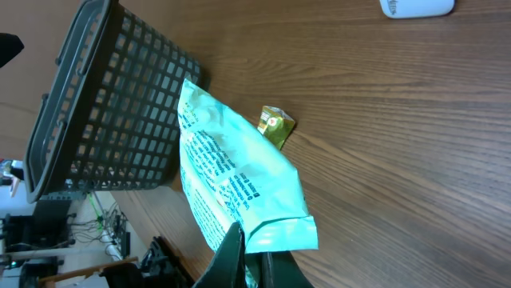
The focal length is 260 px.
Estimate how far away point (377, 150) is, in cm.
36.6
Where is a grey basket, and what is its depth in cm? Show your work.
Position in the image: (104, 142)
Edges: (92, 190), (145, 23)
Size in the image = √((145 - 92)² + (190 - 23)²) = 175 px
Physical size ≈ 35.6 cm
Depth = focal length · physical size / size in the image = 260 · 35.6 / 175 = 52.9 cm
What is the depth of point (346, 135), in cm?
40.0
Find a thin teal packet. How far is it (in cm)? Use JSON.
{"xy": [242, 186], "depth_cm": 9.4}
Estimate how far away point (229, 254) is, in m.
0.070
